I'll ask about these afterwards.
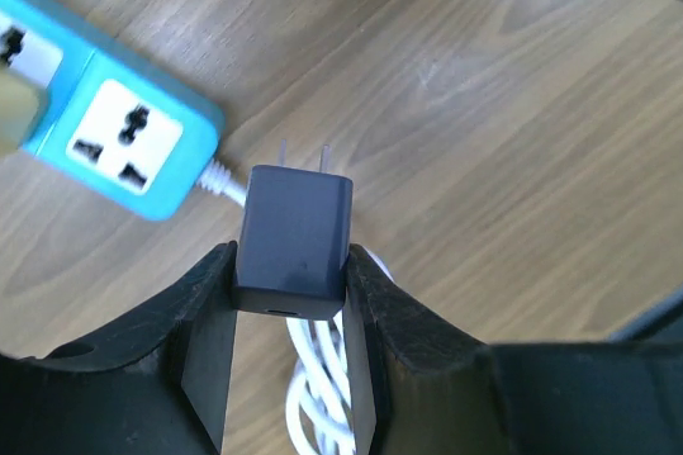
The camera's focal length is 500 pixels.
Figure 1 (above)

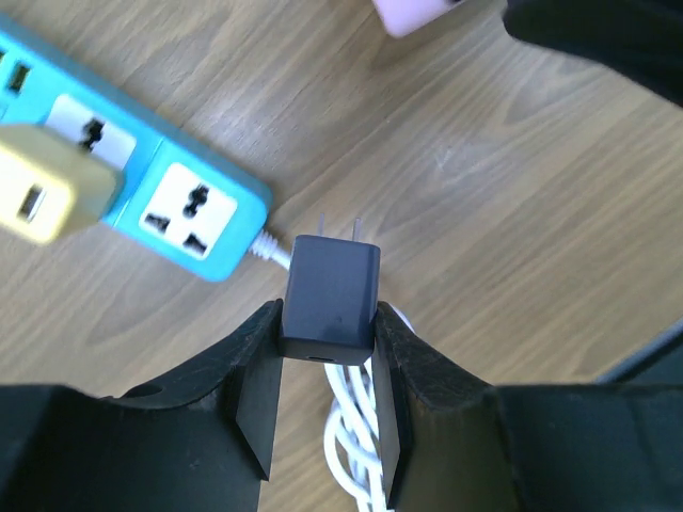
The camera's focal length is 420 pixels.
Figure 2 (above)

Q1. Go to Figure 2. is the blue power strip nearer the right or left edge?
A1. left

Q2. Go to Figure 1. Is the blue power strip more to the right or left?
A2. left

